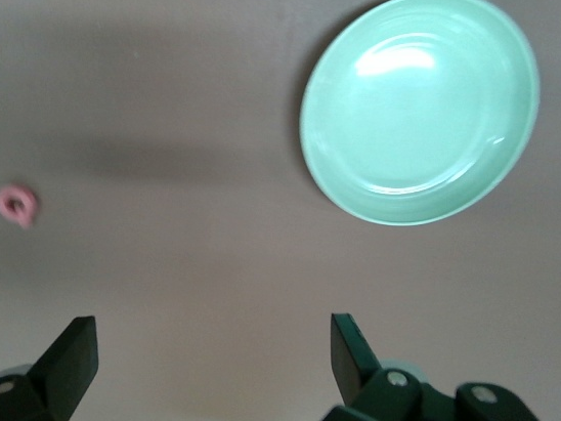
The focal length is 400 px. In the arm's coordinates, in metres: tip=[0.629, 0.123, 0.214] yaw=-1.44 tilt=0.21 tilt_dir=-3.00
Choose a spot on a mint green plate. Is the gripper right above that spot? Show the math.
Mint green plate: pixel (420, 106)
Spot straight below the gripper: (224, 167)
Offset right in the picture ≈ 0.173 m
Offset up in the picture ≈ 0.055 m
Picture right, in the arm's axes = (cos(yaw), sin(yaw)) = (cos(-1.44), sin(-1.44)) = (0.130, -0.991)
Picture up, in the arm's axes = (-sin(yaw), cos(yaw)) = (0.991, 0.130)
Move = offset right × picture right + offset up × picture up = 0.173 × (0.130, -0.991) + 0.055 × (0.991, 0.130) = (0.077, -0.164) m
Target = tip + move = (0.629, 0.123) + (0.077, -0.164) = (0.706, -0.041) m
Length of the move = √(0.077² + (-0.164)²) = 0.181 m
Lined up (within 0.02 m)? 0.181 ≥ 0.02, so no
